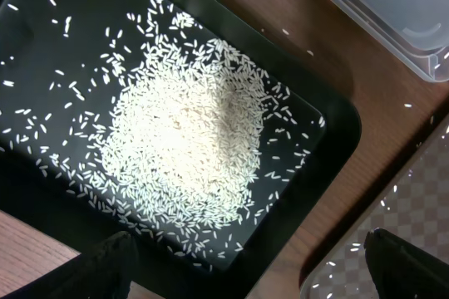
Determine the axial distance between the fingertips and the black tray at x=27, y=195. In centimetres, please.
8.8 cm.

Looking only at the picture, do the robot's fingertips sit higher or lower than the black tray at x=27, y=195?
Lower.

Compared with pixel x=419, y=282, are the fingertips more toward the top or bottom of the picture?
Top.

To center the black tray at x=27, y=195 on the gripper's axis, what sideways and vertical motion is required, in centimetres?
16.0 cm to the left and 4.3 cm down.

